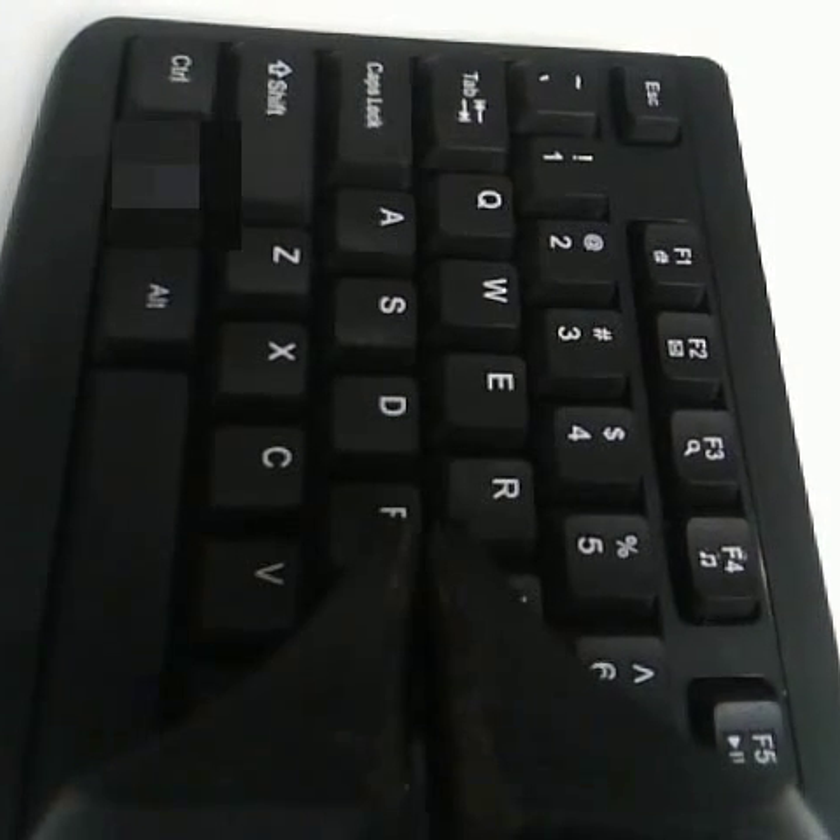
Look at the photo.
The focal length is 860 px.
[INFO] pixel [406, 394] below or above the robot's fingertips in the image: above
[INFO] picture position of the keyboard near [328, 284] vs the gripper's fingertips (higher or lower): higher
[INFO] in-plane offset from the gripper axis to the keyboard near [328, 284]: left: 0.016 m; up: 0.036 m
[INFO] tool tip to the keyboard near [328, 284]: 0.065 m
